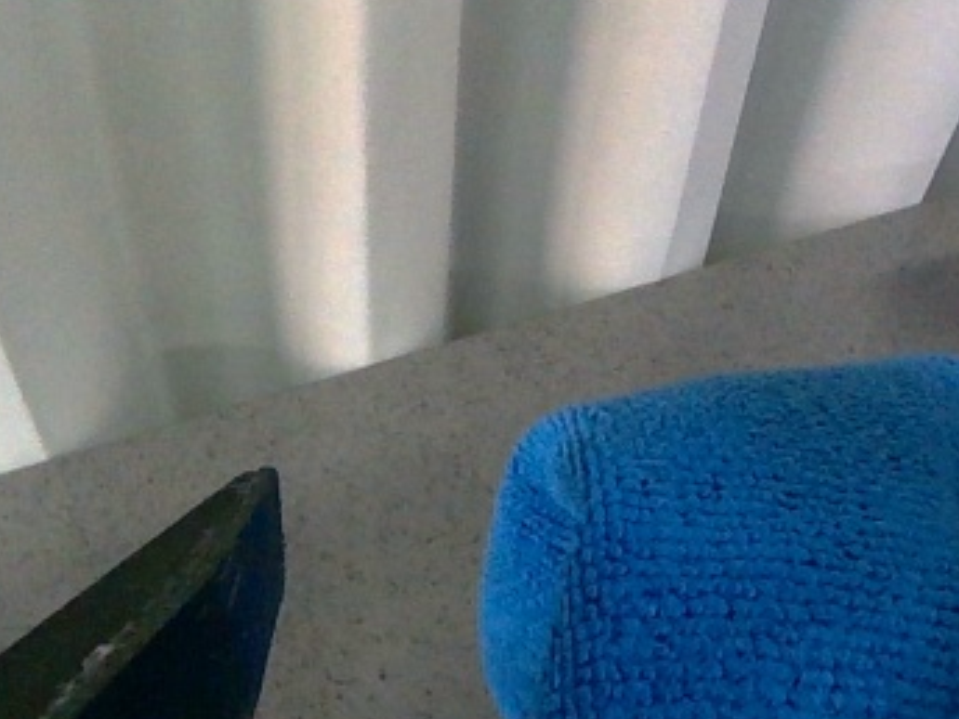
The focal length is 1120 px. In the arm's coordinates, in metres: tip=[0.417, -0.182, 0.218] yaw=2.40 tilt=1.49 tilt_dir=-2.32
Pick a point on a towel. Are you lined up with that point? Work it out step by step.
Towel: pixel (857, 661)
Where the gripper would land if it went straight down: (722, 557)
Error right in the image ≈ 0.011 m
Error up in the image ≈ -0.010 m
Image right, in the arm's axes = (cos(yaw), sin(yaw)) = (cos(2.40), sin(2.40)) = (-0.737, 0.675)
Image up, in the arm's axes = (-sin(yaw), cos(yaw)) = (-0.675, -0.737)
Move = error right * image right + error up * image up = 0.011 * (-0.737, 0.675) + (-0.010) * (-0.675, -0.737) = (-0.001, 0.015) m
New position = tip + move = (0.417, -0.182) + (-0.001, 0.015) = (0.416, -0.167) m
Distance to move = sqrt((-0.001)^2 + 0.015^2) = 0.015 m
Lined up (within 0.02 m)? 0.015 < 0.02, so yes
